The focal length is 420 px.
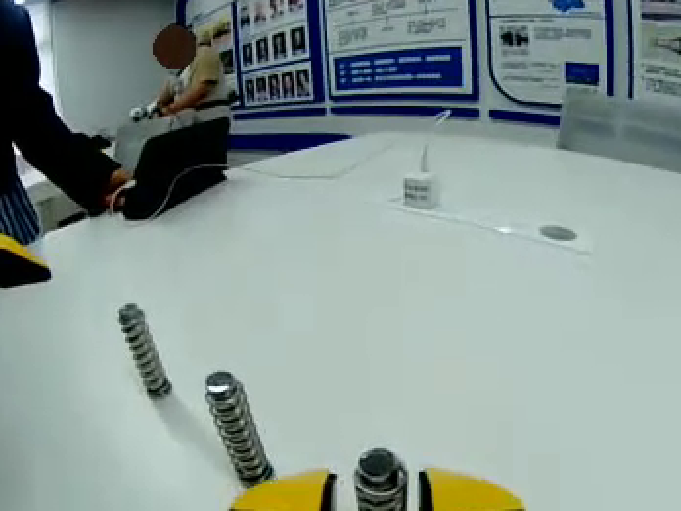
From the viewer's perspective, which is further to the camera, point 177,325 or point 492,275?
point 492,275

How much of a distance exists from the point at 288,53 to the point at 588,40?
2270mm

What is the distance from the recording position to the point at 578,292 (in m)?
0.28

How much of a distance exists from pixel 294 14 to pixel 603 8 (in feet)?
7.40

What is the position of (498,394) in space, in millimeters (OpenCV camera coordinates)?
(82, 73, 195)

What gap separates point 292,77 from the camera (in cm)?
311.6

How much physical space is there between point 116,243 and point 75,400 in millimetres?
332

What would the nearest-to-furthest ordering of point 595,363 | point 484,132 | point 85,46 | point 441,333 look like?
point 595,363 < point 441,333 < point 484,132 < point 85,46

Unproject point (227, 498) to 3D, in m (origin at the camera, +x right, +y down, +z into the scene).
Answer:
(-0.052, 0.105, 0.153)

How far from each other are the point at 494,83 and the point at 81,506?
2359 mm

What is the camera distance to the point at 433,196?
47.9 cm

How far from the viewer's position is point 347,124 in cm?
292.5

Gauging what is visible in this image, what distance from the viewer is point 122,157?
4.399 feet

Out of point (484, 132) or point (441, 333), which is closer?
point (441, 333)

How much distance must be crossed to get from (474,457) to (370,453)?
0.08 m

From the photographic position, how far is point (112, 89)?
3796 millimetres

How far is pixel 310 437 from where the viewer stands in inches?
7.28

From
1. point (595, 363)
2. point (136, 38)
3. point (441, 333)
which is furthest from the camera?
point (136, 38)

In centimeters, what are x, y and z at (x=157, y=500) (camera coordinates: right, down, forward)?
(-8.7, 10.9, 15.1)

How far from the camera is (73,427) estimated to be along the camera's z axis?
19.3cm

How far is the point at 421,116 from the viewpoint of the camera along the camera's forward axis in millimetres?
2451

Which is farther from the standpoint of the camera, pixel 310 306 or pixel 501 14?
pixel 501 14

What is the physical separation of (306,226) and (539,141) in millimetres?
1939
